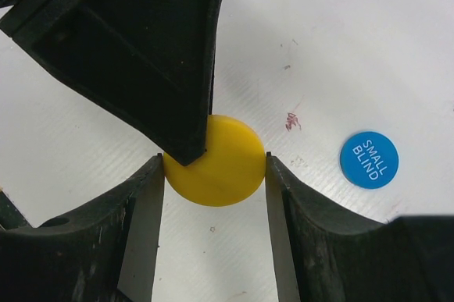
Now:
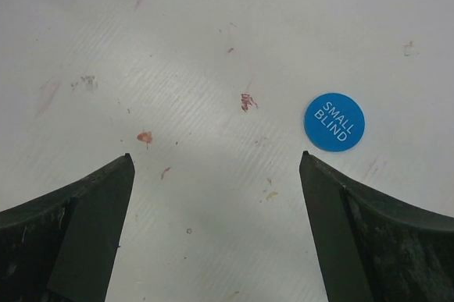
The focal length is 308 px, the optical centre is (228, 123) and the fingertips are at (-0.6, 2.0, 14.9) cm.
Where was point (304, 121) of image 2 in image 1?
[341, 152]
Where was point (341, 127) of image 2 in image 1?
[375, 166]
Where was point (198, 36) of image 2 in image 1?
[259, 45]
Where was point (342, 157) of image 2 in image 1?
[368, 194]
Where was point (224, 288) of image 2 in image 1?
[234, 287]
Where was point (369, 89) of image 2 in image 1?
[411, 136]
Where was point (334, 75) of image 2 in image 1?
[380, 115]
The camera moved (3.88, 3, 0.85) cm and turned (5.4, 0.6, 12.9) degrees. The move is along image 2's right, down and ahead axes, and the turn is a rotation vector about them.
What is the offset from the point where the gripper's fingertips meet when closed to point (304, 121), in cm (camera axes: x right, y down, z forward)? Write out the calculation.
Match in image 1: (341, 152)
Lens distortion: small
Without the rotation = (341, 152) rotated by (-5.4, -0.6, -12.9) degrees = (345, 155)
Disparity in x = 345 - 304 = 41 px
Pixels from centre = 345 - 228 = 117 px
Depth = (focal length · move right - pixels from centre · move ahead) / disparity = (308 · 3.88 - 117 · 0.85) / 41 = (1195.04 - 99.45) / 41 = 1095.59 / 41 = 26.7 cm
Right of the camera = (x - centre x) · depth / focal length = (304 - 228) · 26.7 / 308 = 6.6 cm
Down from the camera = (y - centre y) · depth / focal length = (121 - 123) · 26.7 / 308 = -0.2 cm
Offset = (right, down, depth) - fingertips = (6.6, -0.2, 26.7) - (-0.6, 2.0, 14.9) = (7.2, -2.2, 11.8) cm
If I closed now, would that point be between the fingertips? no
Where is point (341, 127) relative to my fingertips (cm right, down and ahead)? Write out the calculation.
Match in image 1: (375, 166)
Lens distortion: small
Without the rotation = (375, 166) rotated by (-5.4, -0.6, -12.9) degrees = (382, 161)
Disparity in x = 382 - 341 = 41 px
Pixels from centre = 382 - 228 = 154 px
Depth = (focal length · move right - pixels from centre · move ahead) / disparity = (308 · 3.88 - 154 · 0.85) / 41 = (1195.04 - 130.9) / 41 = 1064.14 / 41 = 26.0 cm
Right of the camera = (x - centre x) · depth / focal length = (341 - 228) · 26.0 / 308 = 9.5 cm
Down from the camera = (y - centre y) · depth / focal length = (127 - 123) · 26.0 / 308 = 0.3 cm
Offset = (right, down, depth) - fingertips = (9.5, 0.3, 26.0) - (-0.6, 2.0, 14.9) = (10.1, -1.7, 11.1) cm
If I closed now, would that point be between the fingertips? no
